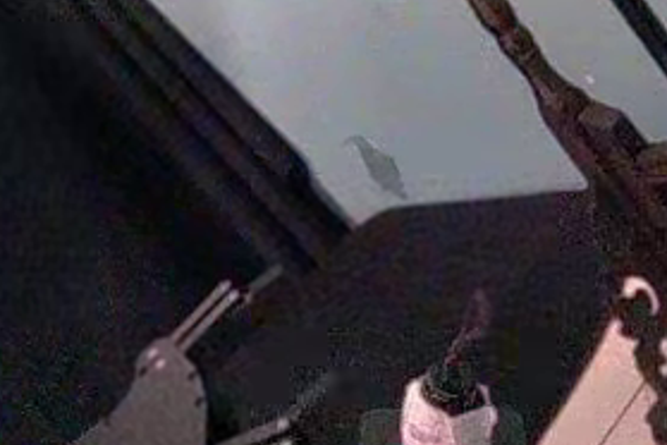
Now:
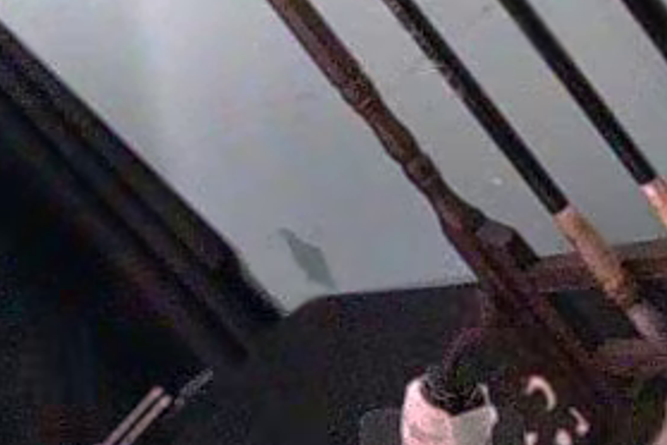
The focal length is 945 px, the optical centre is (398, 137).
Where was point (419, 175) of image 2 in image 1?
[516, 49]
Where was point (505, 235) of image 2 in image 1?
[612, 118]
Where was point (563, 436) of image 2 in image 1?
out of view
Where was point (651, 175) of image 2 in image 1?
out of view
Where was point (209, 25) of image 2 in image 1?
out of view
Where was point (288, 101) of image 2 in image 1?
out of view
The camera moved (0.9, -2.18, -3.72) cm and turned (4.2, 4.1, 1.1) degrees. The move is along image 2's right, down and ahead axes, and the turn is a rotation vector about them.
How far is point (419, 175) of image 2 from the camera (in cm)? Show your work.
Same point in image 1: (516, 49)
Lens distortion: small
Corrected for the turn = (516, 49) rotated by (-4.2, -4.1, -1.1) degrees = (446, 117)
Disparity in y = 117 - 175 = -58 px
Pixels from centre = 117 - 137 = -20 px
Depth = (focal length × move down - pixels from centre × move ahead) / disparity = (945 × (-2.18) - (-20) × (-3.72)) / (-58) = (-2060.1 - 74.4) / (-58) = -2134.5 / (-58) = 36.8 cm
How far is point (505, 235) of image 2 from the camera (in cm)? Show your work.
Same point in image 1: (612, 118)
Lens distortion: small
Corrected for the turn = (612, 118) rotated by (-4.2, -4.1, -1.1) degrees = (542, 184)
Disparity in y = 184 - 235 = -51 px
Pixels from centre = 184 - 137 = 47 px
Depth = (focal length × move down - pixels from centre × move ahead) / disparity = (945 × (-2.18) - 47 × (-3.72)) / (-51) = (-2060.1 - (-174.84)) / (-51) = -1885.26 / (-51) = 37.0 cm
